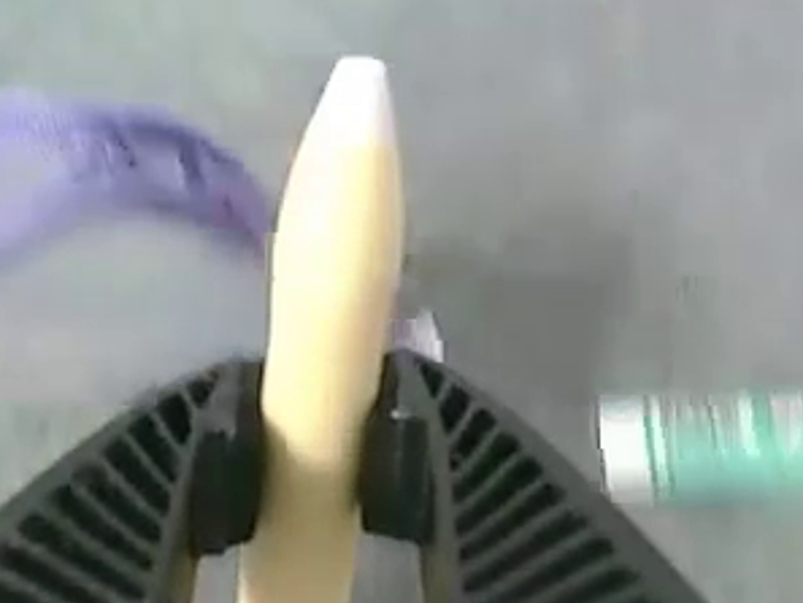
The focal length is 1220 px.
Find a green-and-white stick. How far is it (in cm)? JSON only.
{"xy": [752, 447], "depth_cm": 35.0}
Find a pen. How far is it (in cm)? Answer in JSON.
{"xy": [323, 325], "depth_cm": 11.8}
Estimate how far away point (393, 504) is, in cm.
12.2
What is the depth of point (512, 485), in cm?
11.2
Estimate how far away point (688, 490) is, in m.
0.350
